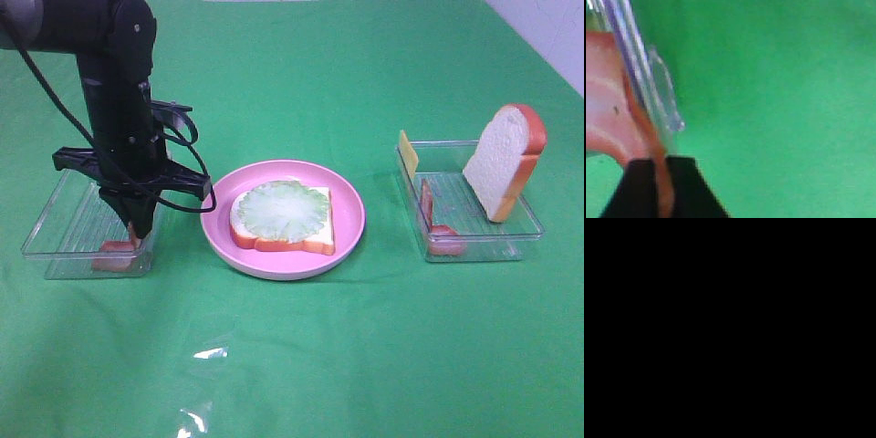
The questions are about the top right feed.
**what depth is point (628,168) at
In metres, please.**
0.111 metres

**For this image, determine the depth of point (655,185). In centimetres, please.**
10.4 centimetres

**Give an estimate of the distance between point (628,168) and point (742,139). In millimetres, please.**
76 millimetres

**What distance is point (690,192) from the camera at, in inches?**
4.0 inches

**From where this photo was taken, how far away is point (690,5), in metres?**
0.156 metres

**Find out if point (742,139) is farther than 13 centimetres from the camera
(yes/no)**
Yes

